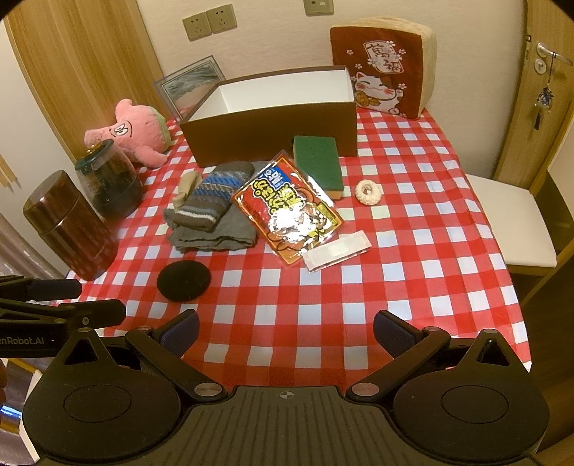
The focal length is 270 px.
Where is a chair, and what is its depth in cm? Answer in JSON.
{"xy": [509, 215], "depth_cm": 69.8}
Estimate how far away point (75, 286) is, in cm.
19.6
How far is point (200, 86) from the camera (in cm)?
69.3
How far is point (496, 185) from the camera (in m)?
0.783
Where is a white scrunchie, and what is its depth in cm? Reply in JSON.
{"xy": [368, 192], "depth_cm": 42.7}
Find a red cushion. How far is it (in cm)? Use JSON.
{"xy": [380, 72], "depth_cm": 49.5}
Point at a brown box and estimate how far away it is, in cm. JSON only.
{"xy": [273, 129], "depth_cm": 46.3}
